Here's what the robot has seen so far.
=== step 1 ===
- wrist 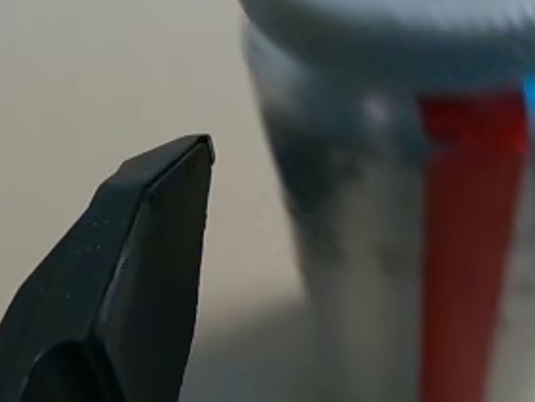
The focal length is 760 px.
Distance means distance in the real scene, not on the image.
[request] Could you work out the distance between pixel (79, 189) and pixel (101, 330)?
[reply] 0.14 metres.
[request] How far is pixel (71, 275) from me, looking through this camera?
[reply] 0.09 metres.
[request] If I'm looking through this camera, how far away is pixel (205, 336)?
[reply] 0.19 metres.
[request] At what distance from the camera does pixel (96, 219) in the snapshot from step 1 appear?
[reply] 0.10 metres.
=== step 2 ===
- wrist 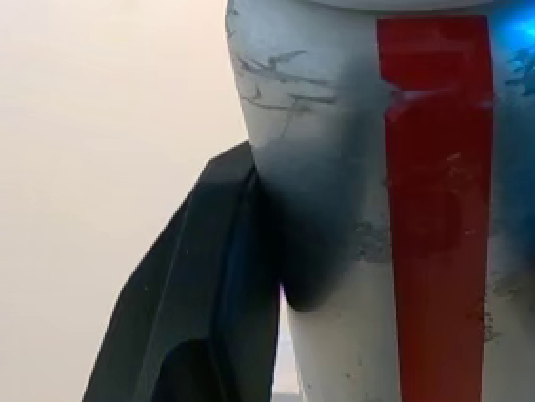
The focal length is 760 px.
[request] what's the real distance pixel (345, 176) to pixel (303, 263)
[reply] 0.02 metres.
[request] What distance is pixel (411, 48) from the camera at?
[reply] 0.08 metres.
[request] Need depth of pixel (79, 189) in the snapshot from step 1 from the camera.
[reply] 0.22 metres.
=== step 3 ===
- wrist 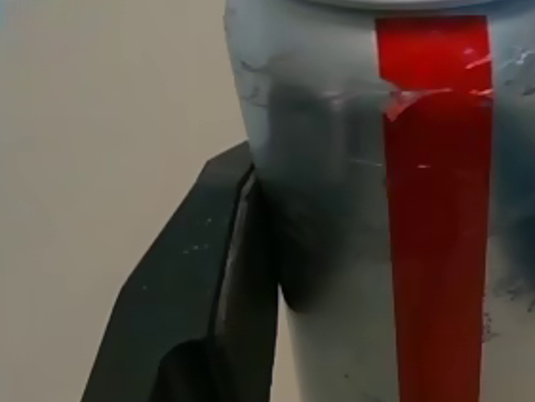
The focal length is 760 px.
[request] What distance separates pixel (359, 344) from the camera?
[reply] 0.10 metres.
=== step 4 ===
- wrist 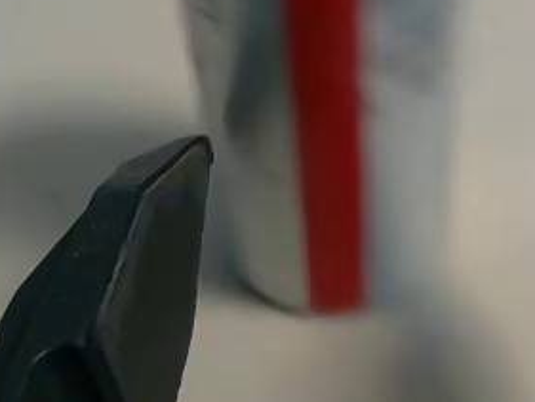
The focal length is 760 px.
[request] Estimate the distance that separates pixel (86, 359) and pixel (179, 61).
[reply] 0.17 metres.
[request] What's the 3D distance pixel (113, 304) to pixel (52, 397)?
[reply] 0.01 metres.
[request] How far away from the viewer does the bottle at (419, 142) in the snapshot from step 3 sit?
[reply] 0.08 metres.
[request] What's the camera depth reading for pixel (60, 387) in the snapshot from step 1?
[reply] 0.08 metres.
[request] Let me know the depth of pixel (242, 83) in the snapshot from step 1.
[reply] 0.24 metres.
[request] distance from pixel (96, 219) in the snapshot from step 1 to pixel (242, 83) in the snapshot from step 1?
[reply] 0.15 metres.
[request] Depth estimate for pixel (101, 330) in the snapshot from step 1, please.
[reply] 0.08 metres.
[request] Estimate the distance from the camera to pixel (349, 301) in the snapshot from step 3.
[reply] 0.10 metres.
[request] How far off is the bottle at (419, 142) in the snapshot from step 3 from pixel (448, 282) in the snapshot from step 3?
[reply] 0.02 metres.
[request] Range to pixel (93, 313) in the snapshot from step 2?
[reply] 0.35 metres.
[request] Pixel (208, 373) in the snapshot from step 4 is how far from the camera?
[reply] 0.16 metres.
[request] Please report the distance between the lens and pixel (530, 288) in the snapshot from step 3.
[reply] 0.10 metres.
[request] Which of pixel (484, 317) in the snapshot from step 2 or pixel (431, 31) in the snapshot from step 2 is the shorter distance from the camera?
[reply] Pixel (431, 31) in the snapshot from step 2.
